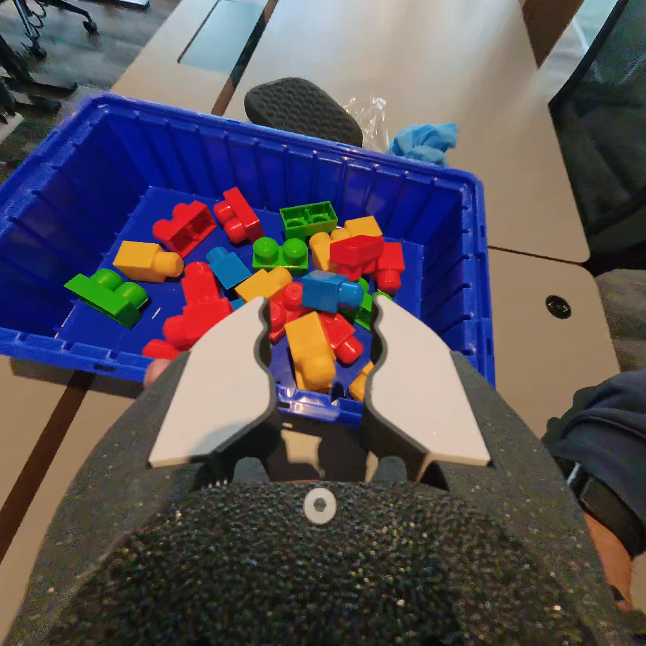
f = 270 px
Between the spot at <148, 440> and the spot at <412, 270>, the lens is nearest to the spot at <148, 440>.
With the spot at <499, 521> set to zero depth, the spot at <4, 370> sits at 215 mm.
Relative to the camera, the spot at <266, 338> sits at a depth of 101 mm.
Measured point to point, the spot at <4, 370> and the spot at <467, 141> are 699 mm apart.
The range from the camera to the spot at <467, 141> is 470 mm.
The spot at <497, 376> lies at roughly 312 mm from the camera.
The spot at <148, 440> and the spot at <412, 270> are 344 mm apart.
